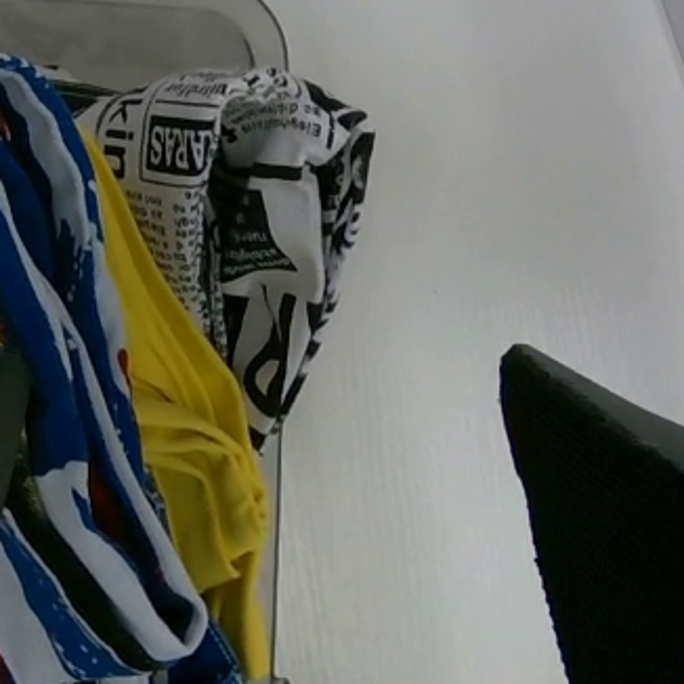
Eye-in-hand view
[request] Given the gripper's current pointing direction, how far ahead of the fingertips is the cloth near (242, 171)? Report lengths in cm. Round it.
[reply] Approx. 13 cm
